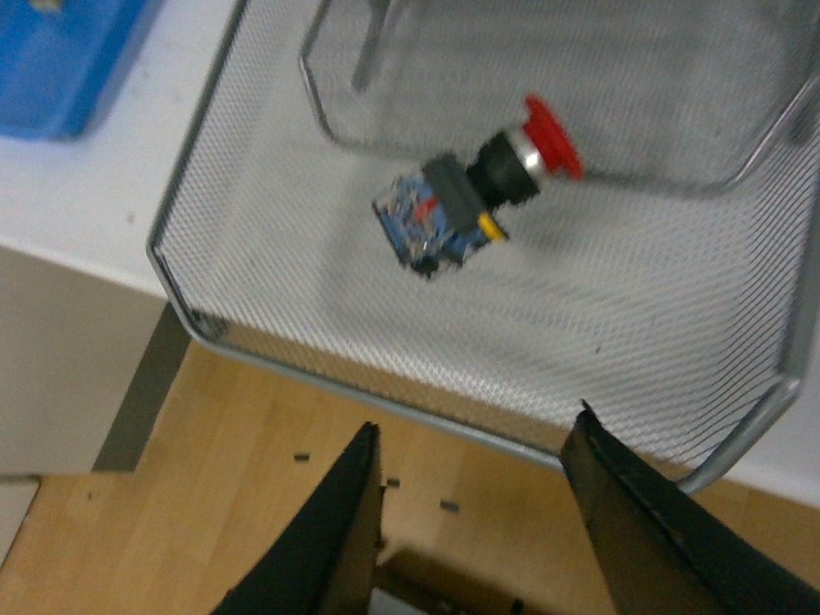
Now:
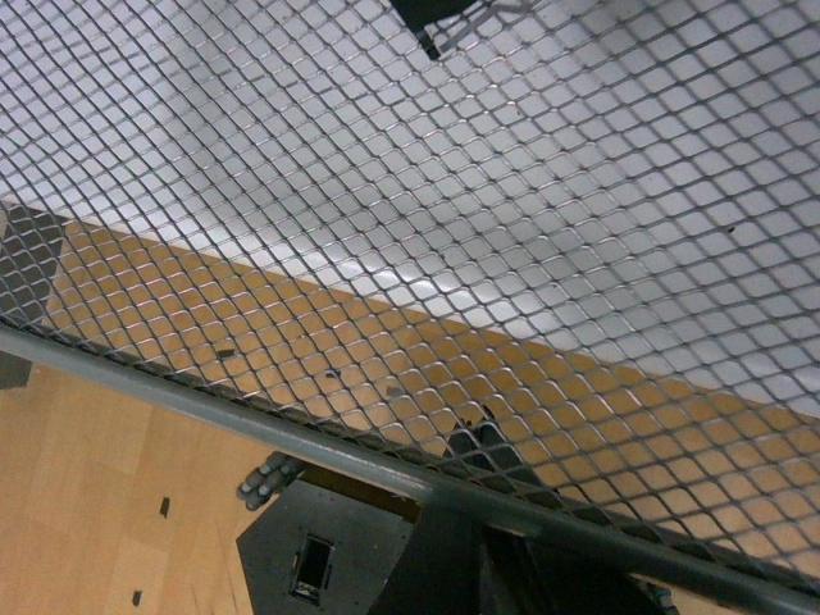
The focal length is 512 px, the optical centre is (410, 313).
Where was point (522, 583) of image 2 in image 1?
on the gripper
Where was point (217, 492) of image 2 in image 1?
hidden
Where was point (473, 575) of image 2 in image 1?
on the gripper
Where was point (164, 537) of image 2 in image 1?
out of view
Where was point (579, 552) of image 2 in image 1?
on the gripper
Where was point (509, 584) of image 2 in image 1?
on the gripper
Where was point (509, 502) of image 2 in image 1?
on the gripper
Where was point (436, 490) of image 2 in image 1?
on the gripper
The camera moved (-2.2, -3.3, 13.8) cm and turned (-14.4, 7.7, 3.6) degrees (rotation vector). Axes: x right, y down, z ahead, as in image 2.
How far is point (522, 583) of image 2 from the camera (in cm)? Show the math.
Same point in image 1: it moves with the camera, so can't triangulate
Estimated depth ≈ 6.9 cm
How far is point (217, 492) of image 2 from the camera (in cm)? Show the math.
Same point in image 1: hidden, so can't triangulate
Estimated depth ≈ 95.5 cm
